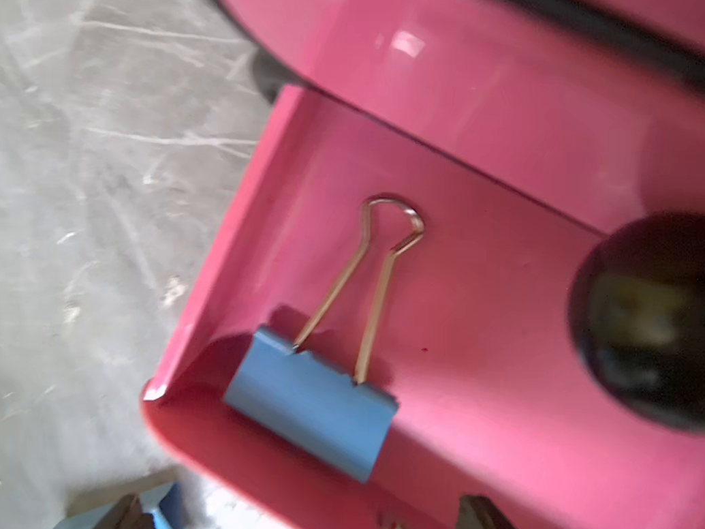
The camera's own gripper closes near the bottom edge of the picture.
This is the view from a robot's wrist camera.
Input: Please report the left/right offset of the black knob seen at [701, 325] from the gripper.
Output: right: 5.2 cm
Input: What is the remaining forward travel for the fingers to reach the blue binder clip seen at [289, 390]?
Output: approx. 5.4 cm
